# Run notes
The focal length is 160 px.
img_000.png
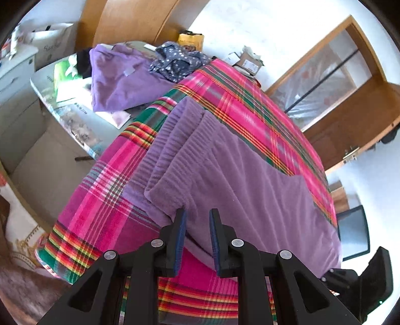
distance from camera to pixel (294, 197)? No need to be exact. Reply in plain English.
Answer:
Pixel (294, 197) sits about 10 inches away.
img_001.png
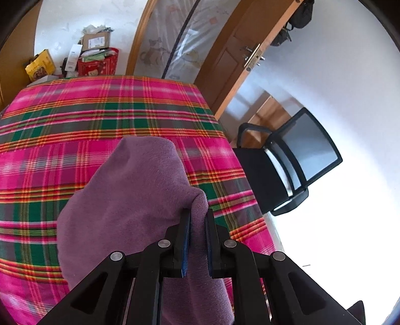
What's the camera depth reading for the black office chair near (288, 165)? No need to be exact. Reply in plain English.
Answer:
Estimated at 38 inches.
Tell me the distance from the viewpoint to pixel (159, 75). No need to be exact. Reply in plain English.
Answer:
Approximately 62 inches.
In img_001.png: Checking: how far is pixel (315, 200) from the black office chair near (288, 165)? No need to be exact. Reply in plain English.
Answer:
About 13 inches, straight-line.
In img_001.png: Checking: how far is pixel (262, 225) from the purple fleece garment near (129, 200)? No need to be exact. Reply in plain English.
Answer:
Roughly 12 inches in a straight line.
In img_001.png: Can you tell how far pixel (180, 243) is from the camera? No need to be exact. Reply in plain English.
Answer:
It's 3 inches away.
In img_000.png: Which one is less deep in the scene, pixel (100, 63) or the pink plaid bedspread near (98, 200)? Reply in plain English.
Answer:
the pink plaid bedspread near (98, 200)
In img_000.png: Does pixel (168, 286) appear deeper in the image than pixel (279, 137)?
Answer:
no
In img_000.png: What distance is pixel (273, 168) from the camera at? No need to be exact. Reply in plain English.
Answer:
Somewhere near 10 inches.
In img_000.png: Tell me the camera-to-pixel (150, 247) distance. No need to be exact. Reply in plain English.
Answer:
The depth is 3 inches.
